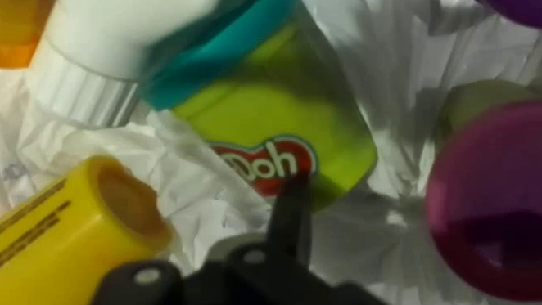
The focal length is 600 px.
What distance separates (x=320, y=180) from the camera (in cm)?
16.5

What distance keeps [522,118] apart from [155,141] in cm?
11.8

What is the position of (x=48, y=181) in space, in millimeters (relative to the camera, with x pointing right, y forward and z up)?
(-71, 209, -9)

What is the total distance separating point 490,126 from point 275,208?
0.177ft

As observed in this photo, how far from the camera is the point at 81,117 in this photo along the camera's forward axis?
0.180 m

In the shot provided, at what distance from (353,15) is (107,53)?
2.68 inches

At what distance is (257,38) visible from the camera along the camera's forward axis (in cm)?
14.9

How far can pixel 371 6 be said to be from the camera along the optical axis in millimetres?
166

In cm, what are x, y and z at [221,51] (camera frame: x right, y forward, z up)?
(-1.2, 14.9, 2.5)

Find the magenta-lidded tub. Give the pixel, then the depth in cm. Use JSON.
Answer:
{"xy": [538, 200], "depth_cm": 14.1}

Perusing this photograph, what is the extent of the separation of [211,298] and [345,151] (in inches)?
2.60

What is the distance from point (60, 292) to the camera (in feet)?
0.619

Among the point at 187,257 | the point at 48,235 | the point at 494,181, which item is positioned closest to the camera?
the point at 494,181

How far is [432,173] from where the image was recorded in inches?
5.67

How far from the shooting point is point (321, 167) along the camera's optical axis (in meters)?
0.164

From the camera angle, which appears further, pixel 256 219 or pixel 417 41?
pixel 256 219

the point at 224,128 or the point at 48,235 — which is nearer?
the point at 224,128

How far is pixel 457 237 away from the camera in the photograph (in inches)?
5.76
